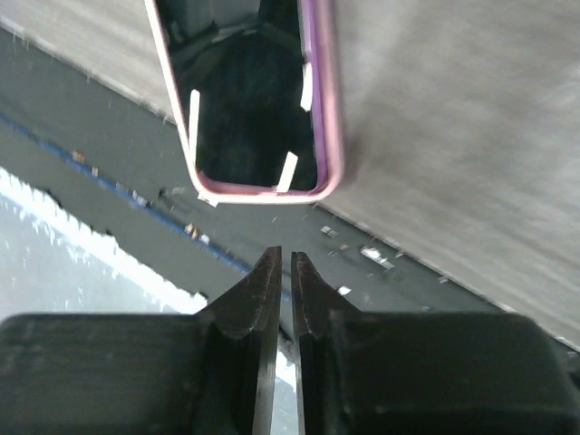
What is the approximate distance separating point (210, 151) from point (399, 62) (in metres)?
0.09

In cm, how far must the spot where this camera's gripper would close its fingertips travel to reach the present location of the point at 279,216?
3.7

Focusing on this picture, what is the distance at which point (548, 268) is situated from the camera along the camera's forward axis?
0.14 m

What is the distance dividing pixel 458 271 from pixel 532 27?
0.311ft

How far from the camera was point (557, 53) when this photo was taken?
11.1 centimetres

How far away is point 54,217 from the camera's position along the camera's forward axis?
0.26 metres

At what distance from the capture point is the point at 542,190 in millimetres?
129

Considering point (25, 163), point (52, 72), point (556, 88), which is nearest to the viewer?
point (556, 88)

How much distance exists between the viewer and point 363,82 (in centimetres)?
13.8

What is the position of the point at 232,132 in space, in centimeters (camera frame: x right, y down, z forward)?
(-2.5, -3.6, 15.3)

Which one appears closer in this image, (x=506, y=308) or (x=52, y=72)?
(x=506, y=308)

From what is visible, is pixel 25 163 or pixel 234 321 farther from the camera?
pixel 25 163

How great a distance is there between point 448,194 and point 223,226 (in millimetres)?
117

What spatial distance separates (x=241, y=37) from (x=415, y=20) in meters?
0.06

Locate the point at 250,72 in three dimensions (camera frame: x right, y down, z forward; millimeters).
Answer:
(-16, -56, 137)

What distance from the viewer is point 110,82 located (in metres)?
0.19

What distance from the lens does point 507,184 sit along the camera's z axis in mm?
133

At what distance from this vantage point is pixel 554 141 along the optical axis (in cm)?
12.1

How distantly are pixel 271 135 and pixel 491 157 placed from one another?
0.277 feet

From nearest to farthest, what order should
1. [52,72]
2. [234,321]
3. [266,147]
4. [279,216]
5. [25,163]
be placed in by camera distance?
[234,321] < [266,147] < [279,216] < [52,72] < [25,163]

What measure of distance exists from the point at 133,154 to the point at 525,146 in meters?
0.19

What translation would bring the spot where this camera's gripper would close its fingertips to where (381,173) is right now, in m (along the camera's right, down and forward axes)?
(0.041, -0.036, 0.001)

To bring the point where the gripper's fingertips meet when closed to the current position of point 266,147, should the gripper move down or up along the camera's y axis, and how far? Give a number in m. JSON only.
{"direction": "up", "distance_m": 0.047}

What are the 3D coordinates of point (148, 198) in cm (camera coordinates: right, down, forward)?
(-8.6, -1.1, 21.3)

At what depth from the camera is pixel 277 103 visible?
0.14 m

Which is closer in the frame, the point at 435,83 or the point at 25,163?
the point at 435,83

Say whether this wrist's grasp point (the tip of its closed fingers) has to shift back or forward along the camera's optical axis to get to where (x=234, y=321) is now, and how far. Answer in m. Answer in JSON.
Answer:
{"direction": "back", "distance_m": 0.076}
